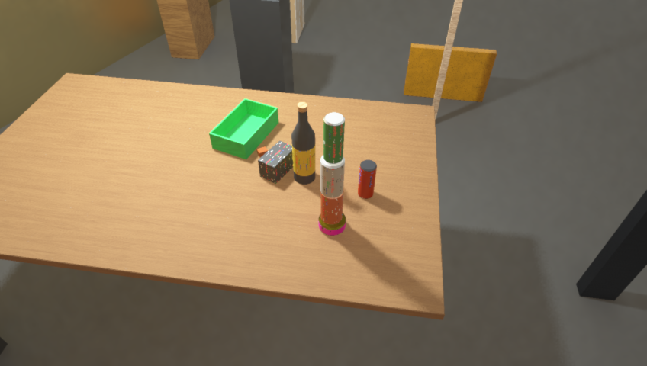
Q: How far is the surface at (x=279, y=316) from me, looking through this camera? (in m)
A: It's about 2.06 metres away.
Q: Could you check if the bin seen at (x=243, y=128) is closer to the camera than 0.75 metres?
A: no
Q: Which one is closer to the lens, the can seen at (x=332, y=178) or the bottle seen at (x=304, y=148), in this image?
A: That's the can.
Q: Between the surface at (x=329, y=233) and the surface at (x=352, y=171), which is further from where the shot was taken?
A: I'd go with the surface at (x=352, y=171).
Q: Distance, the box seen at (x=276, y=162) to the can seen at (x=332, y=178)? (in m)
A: approx 0.34 metres
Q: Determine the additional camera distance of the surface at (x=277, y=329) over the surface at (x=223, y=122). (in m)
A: The gap is 0.36 metres.
